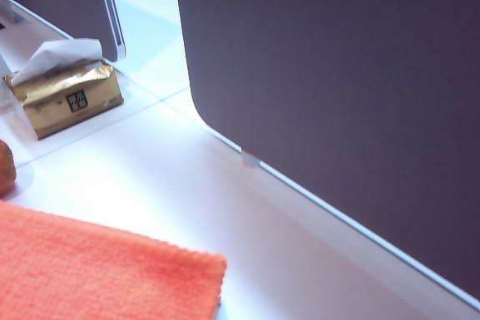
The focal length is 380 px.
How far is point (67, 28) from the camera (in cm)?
71.1
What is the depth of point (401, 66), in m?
0.24
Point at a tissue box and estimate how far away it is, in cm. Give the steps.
Position in the image: (61, 99)
Edges: (23, 107), (112, 68)
Span in the image = √((112 − 23)² + (107 − 68)²) = 97 px
Physical span ≈ 13.0 cm
Depth = focal length × physical span / span in the image = 380 × 13.0 / 97 = 50.9 cm
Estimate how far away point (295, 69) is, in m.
0.32
